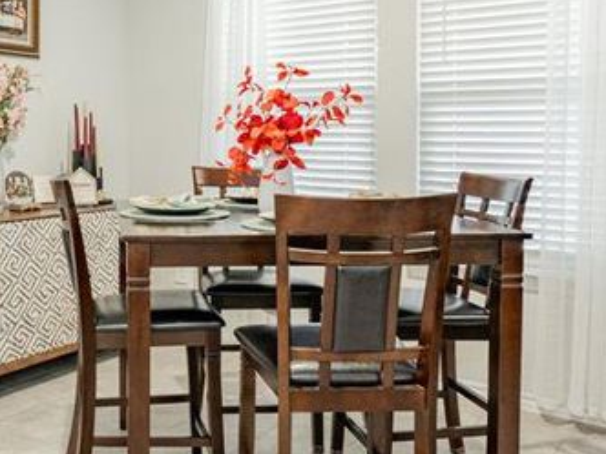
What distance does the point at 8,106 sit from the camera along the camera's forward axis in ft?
11.6

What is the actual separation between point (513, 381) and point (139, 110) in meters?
2.95

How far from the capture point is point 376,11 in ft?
12.5

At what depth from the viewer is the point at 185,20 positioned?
431 cm

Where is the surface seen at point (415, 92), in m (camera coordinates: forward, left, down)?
(3.77, -0.50, -0.65)

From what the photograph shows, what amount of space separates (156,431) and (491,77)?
2148 mm

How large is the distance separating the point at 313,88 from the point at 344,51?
0.24 meters

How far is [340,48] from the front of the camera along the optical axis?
12.9 ft

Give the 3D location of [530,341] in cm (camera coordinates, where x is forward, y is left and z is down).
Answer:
(363, -92, 48)

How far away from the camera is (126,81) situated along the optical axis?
4.52m

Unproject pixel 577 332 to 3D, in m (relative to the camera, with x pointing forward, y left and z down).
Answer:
(3.46, -1.05, 0.41)

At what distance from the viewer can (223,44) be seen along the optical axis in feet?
13.4

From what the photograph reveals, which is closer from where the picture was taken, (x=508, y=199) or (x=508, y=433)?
(x=508, y=433)

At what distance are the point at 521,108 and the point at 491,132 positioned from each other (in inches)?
6.1

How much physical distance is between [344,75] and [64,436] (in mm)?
2224

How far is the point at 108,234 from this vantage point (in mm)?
3724

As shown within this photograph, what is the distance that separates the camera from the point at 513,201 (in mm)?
2688

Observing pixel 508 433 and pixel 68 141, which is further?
pixel 68 141

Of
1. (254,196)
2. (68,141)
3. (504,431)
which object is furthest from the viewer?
(68,141)

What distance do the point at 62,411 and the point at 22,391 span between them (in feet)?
1.09

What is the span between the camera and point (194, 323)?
2.20 metres

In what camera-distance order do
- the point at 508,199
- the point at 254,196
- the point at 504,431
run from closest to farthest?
the point at 504,431
the point at 508,199
the point at 254,196
